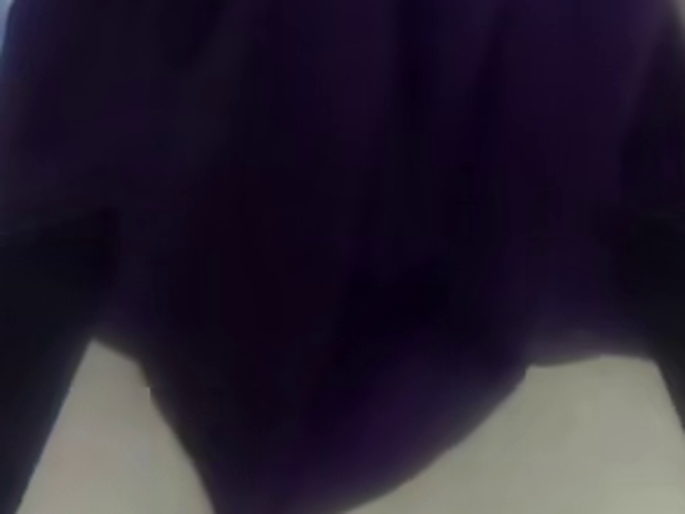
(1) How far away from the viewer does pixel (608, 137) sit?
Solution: 0.116 m
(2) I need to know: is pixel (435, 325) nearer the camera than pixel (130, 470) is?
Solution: yes
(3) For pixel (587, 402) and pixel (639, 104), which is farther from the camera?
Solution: pixel (587, 402)
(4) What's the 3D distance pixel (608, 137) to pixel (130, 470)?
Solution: 0.242 m
